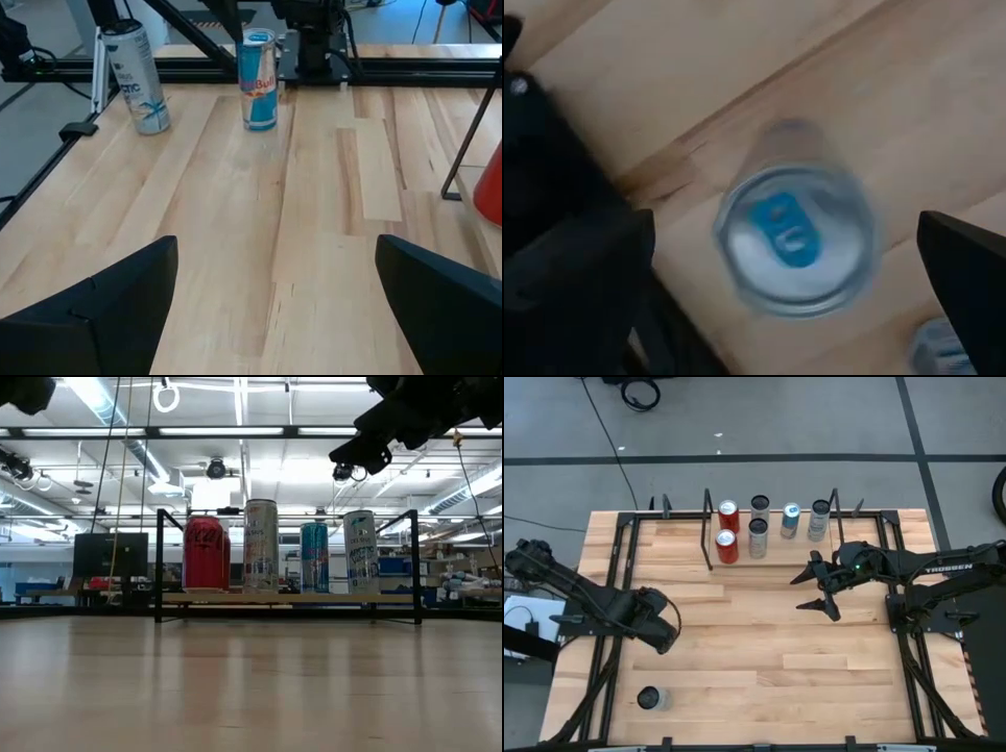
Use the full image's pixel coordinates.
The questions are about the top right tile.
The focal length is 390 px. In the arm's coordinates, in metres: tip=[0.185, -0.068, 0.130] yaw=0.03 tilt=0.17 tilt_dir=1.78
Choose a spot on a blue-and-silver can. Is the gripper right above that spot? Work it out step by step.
Blue-and-silver can: pixel (793, 237)
Spot straight below the gripper: (794, 220)
Error right in the image ≈ 0.000 m
Error up in the image ≈ -0.005 m
Image right, in the arm's axes = (cos(yaw), sin(yaw)) = (cos(0.03), sin(0.03)) = (1.000, 0.030)
Image up, in the arm's axes = (-sin(yaw), cos(yaw)) = (-0.030, 1.000)
Move = error right × image right + error up × image up = 0.000 × (1.000, 0.030) + (-0.005) × (-0.030, 1.000) = (0.000, -0.005) m
Target = tip + move = (0.185, -0.068) + (0.000, -0.005) = (0.185, -0.073) m
Length of the move = √(0.000² + (-0.005)²) = 0.005 m
Lined up (within 0.02 m)? 0.005 < 0.02, so yes
